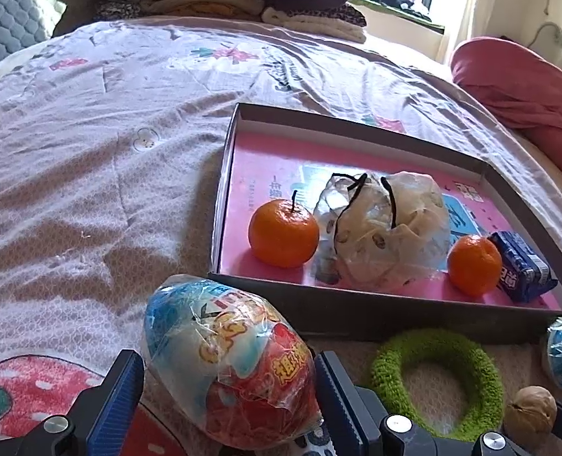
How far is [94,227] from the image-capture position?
185mm

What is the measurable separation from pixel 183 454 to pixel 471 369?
0.140 meters

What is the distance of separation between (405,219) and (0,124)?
39.0 centimetres

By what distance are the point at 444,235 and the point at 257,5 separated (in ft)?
3.923

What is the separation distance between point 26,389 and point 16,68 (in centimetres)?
58.7

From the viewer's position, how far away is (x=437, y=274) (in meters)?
0.214

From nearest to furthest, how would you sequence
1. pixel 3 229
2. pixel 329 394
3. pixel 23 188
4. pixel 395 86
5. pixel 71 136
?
pixel 329 394, pixel 3 229, pixel 23 188, pixel 71 136, pixel 395 86

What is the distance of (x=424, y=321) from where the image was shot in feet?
0.518

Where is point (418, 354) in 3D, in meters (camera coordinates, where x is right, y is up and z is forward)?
(0.068, -0.059, 0.148)

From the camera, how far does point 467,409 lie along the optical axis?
0.134 metres

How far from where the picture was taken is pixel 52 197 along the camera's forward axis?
19.4 centimetres

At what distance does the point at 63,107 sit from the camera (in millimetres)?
307

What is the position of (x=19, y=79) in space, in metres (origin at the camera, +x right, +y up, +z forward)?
(-0.379, 0.245, 0.369)

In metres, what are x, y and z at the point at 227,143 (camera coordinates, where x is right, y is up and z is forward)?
(-0.037, 0.062, 0.242)

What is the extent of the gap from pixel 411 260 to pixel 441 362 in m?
0.059

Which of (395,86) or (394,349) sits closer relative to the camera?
(394,349)

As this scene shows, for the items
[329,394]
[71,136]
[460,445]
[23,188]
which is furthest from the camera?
[71,136]

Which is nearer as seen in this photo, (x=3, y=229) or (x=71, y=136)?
(x=3, y=229)

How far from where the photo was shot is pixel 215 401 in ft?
0.282

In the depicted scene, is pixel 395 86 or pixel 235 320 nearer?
pixel 235 320

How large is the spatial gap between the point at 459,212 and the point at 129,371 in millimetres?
307

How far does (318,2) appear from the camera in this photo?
101.2 cm

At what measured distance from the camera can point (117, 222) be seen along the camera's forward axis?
0.193m
